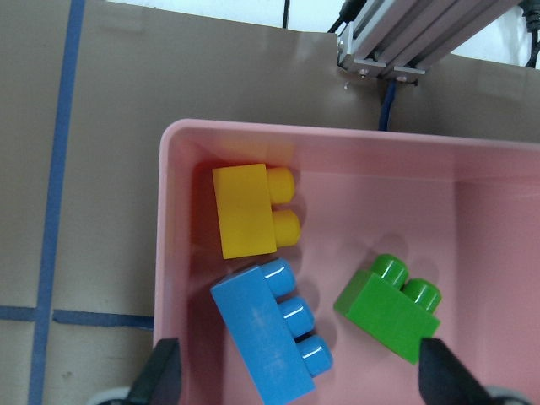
> How far does the hand need to go straight ahead to be even with the green block @ 392,310?
A) 121 mm
B) 72 mm
A
> What is the depth gap between the gripper fingertips and the blue block @ 263,325, along the approach direction only?
A) 109 mm
B) 49 mm
A
> Give the horizontal offset in the image from the fingertips to the blue block @ 263,325. Use mm.
Left 19 mm
> sideways move needed to align with the green block @ 392,310?
A) left 74 mm
B) right 74 mm
B
